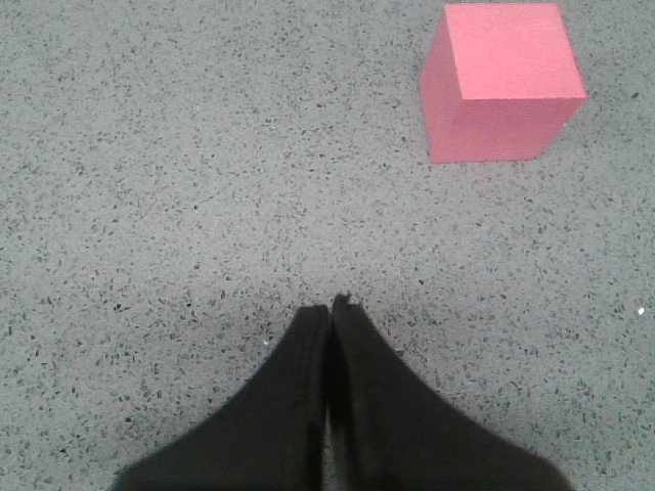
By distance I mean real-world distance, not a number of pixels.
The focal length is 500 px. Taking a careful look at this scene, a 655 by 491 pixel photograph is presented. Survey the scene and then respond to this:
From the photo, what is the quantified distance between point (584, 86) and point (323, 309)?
0.888 ft

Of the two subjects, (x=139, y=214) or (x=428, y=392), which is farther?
(x=139, y=214)

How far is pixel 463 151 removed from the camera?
0.27 m

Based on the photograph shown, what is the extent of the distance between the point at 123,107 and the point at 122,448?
0.18 m

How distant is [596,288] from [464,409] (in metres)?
0.09

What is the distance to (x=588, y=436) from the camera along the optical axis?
0.748ft

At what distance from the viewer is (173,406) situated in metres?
0.23

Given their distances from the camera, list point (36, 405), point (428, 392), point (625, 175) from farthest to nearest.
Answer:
point (625, 175) > point (36, 405) > point (428, 392)

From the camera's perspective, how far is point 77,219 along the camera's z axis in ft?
0.85

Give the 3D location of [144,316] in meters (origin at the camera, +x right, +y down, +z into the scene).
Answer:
(-0.087, 0.045, 0.240)

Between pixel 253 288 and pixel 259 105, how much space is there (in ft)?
0.36

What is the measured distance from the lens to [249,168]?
0.898 ft

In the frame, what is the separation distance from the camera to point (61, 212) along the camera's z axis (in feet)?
0.85

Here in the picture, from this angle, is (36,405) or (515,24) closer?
(36,405)

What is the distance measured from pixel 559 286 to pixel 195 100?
0.726 ft

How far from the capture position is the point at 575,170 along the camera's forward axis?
0.28 meters

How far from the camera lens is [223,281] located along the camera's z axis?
24.8 centimetres

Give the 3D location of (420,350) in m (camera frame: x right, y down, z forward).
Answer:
(0.044, 0.061, 0.240)

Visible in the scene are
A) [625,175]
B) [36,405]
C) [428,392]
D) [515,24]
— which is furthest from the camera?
[625,175]

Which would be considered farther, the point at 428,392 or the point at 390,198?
the point at 390,198

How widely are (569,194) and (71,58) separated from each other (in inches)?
11.62

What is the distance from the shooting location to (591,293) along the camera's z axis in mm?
255

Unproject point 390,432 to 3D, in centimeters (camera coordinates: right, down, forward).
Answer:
(0.8, 2.7, 6.5)
